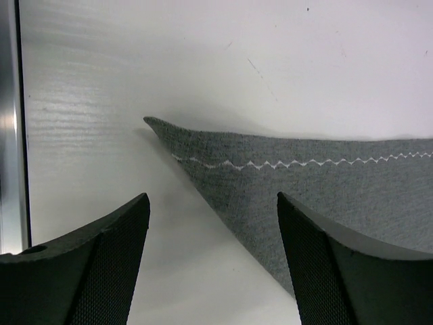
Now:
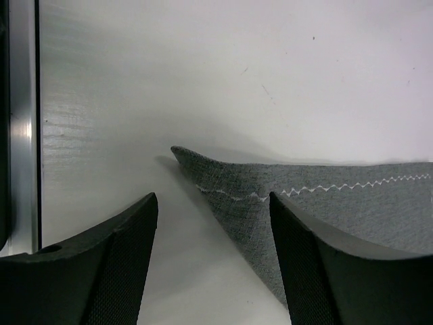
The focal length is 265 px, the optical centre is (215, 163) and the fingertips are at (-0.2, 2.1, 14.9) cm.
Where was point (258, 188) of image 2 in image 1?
[232, 156]
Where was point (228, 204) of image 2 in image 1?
[202, 172]
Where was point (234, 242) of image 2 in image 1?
[214, 211]
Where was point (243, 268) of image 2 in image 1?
[228, 237]
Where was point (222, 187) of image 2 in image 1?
[194, 155]
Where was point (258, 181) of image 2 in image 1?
[232, 150]
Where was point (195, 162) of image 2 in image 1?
[166, 131]
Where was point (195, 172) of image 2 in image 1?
[168, 141]
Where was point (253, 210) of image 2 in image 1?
[228, 178]
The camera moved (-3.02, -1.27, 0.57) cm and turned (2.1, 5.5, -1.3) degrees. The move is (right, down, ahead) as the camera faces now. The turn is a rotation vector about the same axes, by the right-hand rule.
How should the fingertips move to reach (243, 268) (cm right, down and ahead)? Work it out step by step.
Match in image 1: (228, 237)
Lens distortion: small
Corrected for the turn = (228, 237) rotated by (-2.1, -5.5, 1.3) degrees = (201, 248)
Parallax in x = 201 - 243 = -42 px
Pixels from centre = 201 - 215 = -14 px
Depth = (focal length * move right - pixels from centre * move ahead) / parallax = (265 * (-3.02) - (-14) * 0.57) / (-42) = (-800.3 - (-7.98)) / (-42) = -792.32 / (-42) = 18.9 cm
Right of the camera = (x - centre x) * depth / focal length = (243 - 215) * 18.9 / 265 = 2.0 cm
Down from the camera = (y - centre y) * depth / focal length = (268 - 163) * 18.9 / 265 = 7.5 cm
Offset = (right, down, depth) - fingertips = (2.0, 7.5, 18.9) - (-0.2, 2.1, 14.9) = (2.2, 5.4, 4.0) cm
Is that point where the fingertips would close? no
